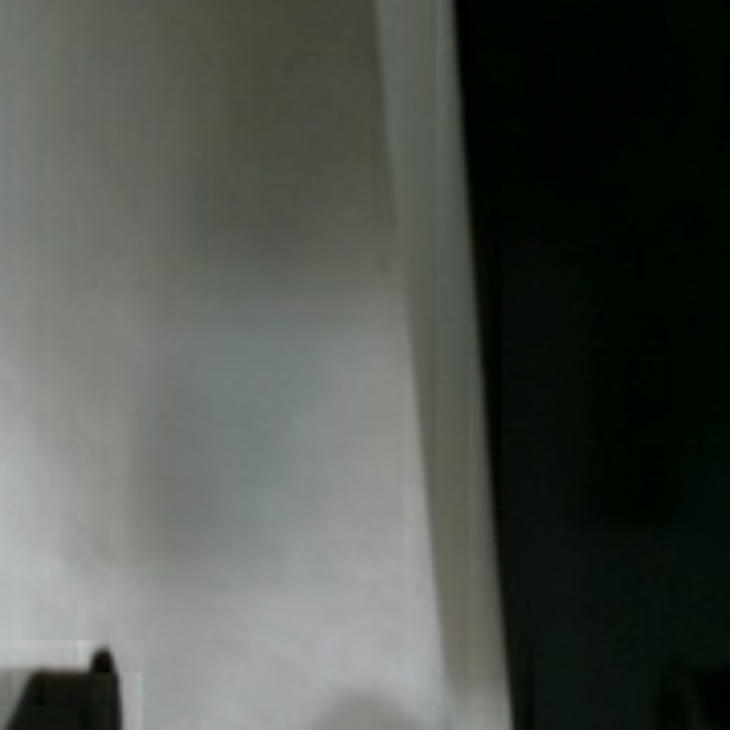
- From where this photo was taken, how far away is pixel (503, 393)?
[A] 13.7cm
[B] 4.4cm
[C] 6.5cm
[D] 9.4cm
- [D]
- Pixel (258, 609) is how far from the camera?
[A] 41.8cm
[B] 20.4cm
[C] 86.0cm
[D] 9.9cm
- [D]
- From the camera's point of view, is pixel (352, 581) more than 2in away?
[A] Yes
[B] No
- [A]
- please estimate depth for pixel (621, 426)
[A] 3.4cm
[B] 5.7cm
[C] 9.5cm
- [C]
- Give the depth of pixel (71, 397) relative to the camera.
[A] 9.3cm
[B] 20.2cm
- [A]
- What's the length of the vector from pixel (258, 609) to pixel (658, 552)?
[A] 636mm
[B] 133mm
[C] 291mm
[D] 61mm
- [D]
